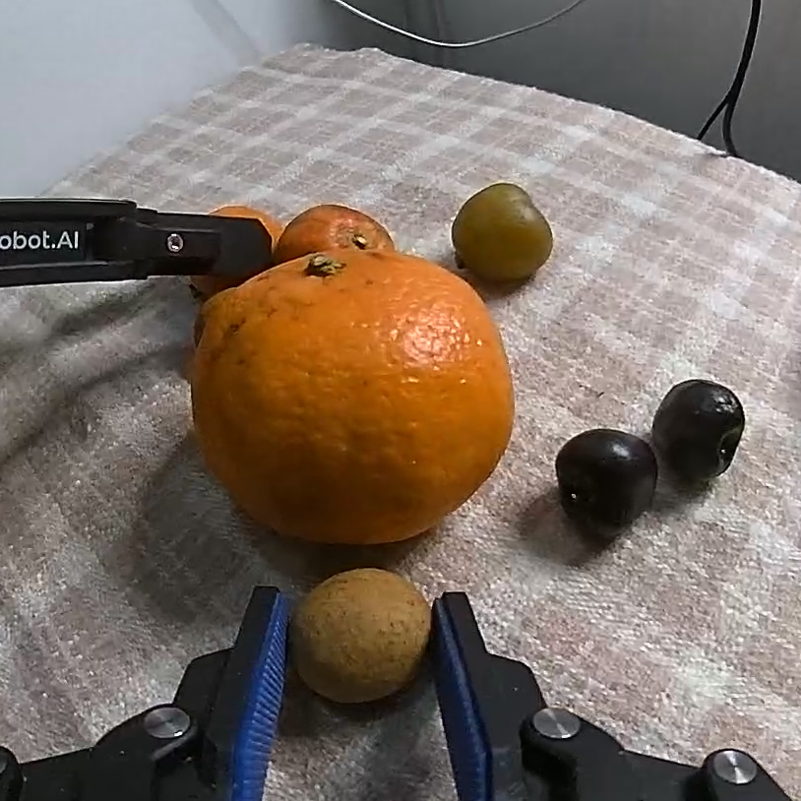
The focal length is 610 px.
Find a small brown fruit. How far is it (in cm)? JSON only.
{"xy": [360, 634], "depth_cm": 10.8}
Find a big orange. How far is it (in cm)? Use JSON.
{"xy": [353, 396], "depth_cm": 10.8}
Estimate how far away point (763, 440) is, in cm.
14.1
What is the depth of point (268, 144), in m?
0.284
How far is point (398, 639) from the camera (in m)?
0.108
